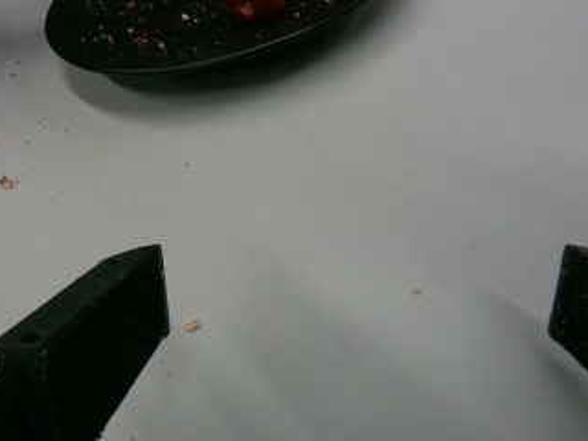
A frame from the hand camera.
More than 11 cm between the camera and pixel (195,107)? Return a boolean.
true
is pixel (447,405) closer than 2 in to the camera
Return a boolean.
false
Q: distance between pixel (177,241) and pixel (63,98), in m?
The distance is about 0.135 m.
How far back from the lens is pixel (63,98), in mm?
Depth: 223 mm.
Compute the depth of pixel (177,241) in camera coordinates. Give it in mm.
The camera is 146 mm from pixel (177,241).
